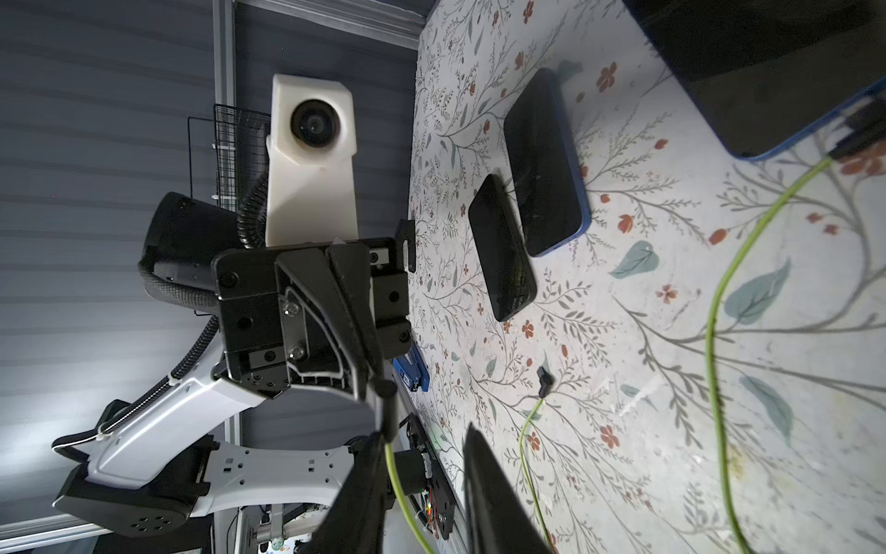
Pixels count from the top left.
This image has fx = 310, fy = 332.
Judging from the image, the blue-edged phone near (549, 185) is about 147mm long.
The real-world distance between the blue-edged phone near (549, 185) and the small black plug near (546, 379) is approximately 155mm.
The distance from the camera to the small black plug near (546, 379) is 268mm.
